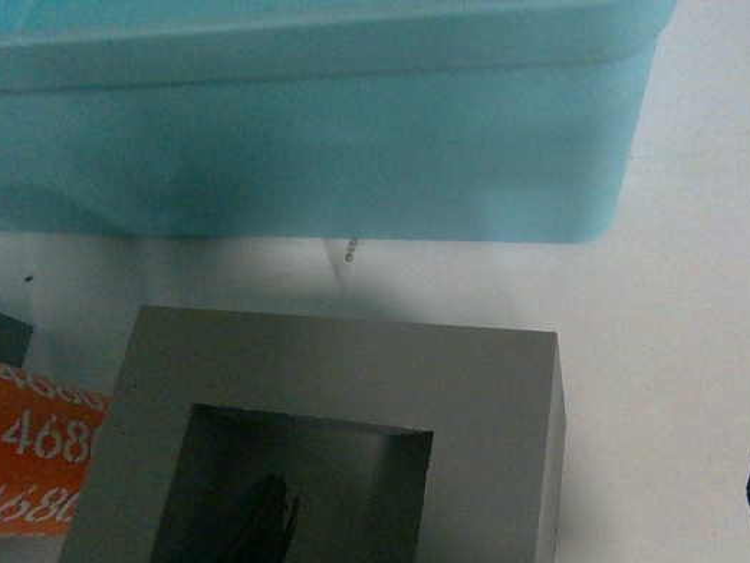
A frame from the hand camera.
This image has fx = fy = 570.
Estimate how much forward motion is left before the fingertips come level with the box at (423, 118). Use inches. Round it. roughly 2 inches
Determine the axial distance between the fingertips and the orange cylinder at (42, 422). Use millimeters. roughly 48 millimeters
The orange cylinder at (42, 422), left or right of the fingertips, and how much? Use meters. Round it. left by 0.12 meters
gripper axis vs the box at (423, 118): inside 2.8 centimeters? no
